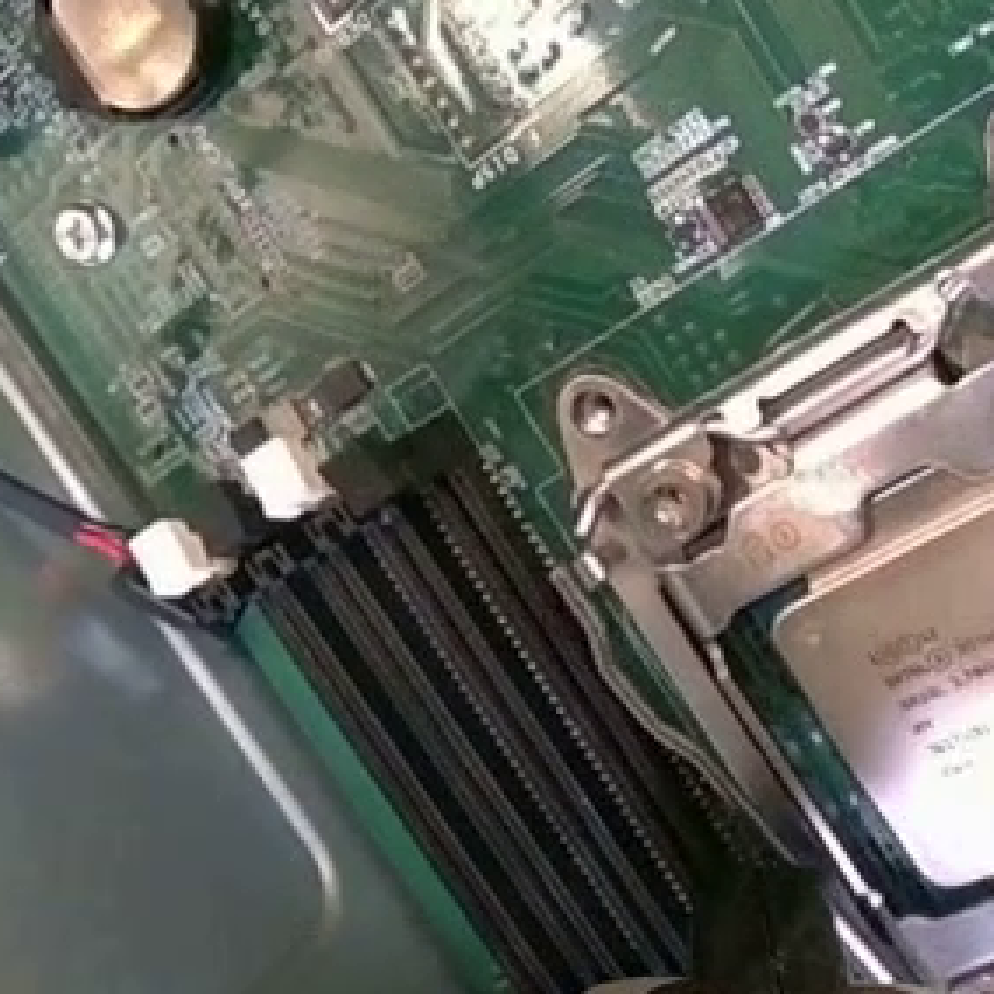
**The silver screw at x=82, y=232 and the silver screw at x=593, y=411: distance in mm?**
70

